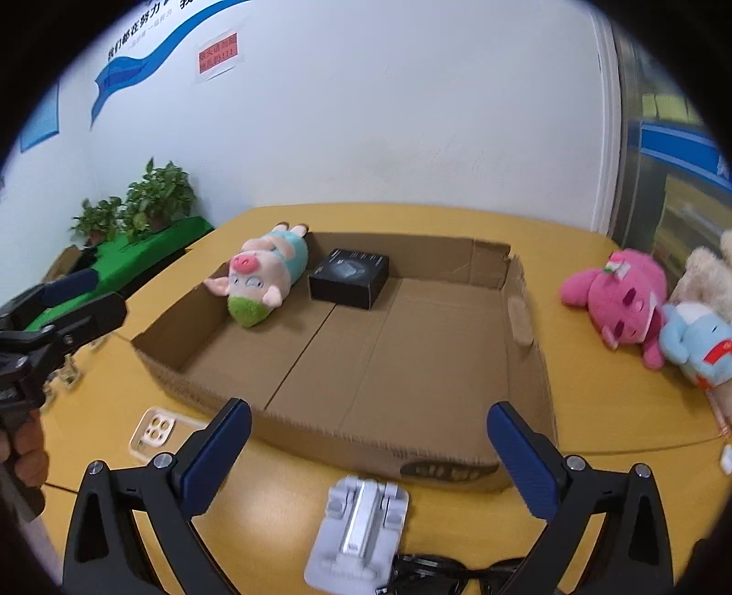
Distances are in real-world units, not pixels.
dist pixel (394, 437) to pixel (260, 539)? Round it. Spell it out.

six inches

camera to pixel (260, 539) distance pls
Round it. Spell it out.

seven inches

Tell me the distance from the viewpoint to pixel (266, 357). Round it. Spell it out.

fourteen inches

In three-dimensional space, how far apart are pixel (134, 301) and pixel (456, 332)? Round it. Spell it out.

twenty-eight inches

